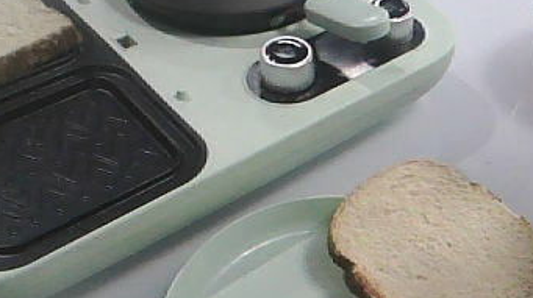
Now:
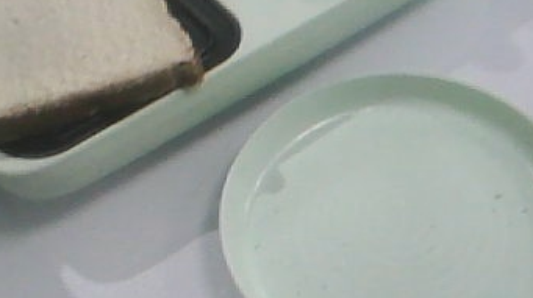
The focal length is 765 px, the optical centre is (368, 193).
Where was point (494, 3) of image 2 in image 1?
[445, 133]
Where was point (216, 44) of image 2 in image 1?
[182, 165]
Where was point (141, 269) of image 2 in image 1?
out of view
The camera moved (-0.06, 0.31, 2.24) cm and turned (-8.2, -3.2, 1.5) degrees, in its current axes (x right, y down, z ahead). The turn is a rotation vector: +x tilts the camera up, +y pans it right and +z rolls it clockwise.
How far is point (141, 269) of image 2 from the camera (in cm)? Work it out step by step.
In image 1: out of view, so can't triangulate
Depth by eye ≈ 39.3 cm
